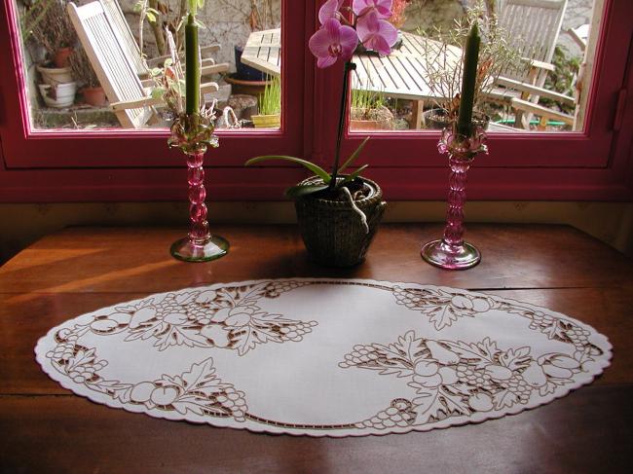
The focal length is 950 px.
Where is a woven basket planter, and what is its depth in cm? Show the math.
Position in the image: (339, 226)
Opposite edges: (303, 237), (384, 211)
Span in pixels = √((384 - 303)² + (237 - 211)²) = 85 px
Physical span ≈ 14.3 cm
Distance from the camera = focal length · physical span / span in pixels = 950 · 14.3 / 85 = 159.8 cm
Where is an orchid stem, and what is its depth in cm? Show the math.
Position in the image: (341, 121)
Opposite edges: (332, 189), (349, 61)
Span in pixels = √((349 - 332)² + (189 - 61)²) = 129 px
Physical span ≈ 21.0 cm
Distance from the camera = focal length · physical span / span in pixels = 950 · 21.0 / 129 = 154.7 cm
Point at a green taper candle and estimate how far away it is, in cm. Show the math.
Position in the image: (468, 82)
Opposite edges: (464, 134), (474, 23)
Span in pixels = √((474 - 464)² + (134 - 23)²) = 111 px
Physical span ≈ 18.3 cm
Distance from the camera = focal length · physical span / span in pixels = 950 · 18.3 / 111 = 156.6 cm
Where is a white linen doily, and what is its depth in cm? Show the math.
Position in the image: (323, 356)
Opposite edges: (39, 356), (608, 356)
Span in pixels = 608 - 39 = 569 px
Physical span ≈ 83.2 cm
Distance from the camera = focal length · physical span / span in pixels = 950 · 83.2 / 569 = 138.9 cm
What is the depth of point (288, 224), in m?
1.853
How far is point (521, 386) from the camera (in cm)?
133.0
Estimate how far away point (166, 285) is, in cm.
156.5
